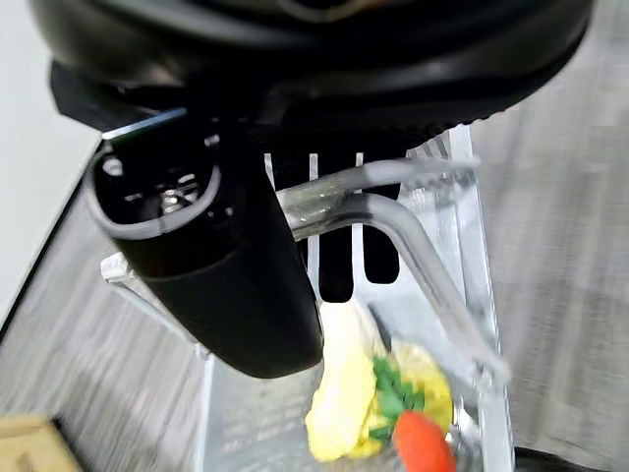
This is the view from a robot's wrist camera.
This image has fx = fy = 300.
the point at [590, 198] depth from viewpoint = 0.566 metres
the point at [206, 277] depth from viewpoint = 0.058 metres
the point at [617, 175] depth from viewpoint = 0.555 metres
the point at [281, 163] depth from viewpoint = 0.091 metres
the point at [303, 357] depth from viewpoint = 0.090 metres
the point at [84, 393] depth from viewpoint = 1.196 metres
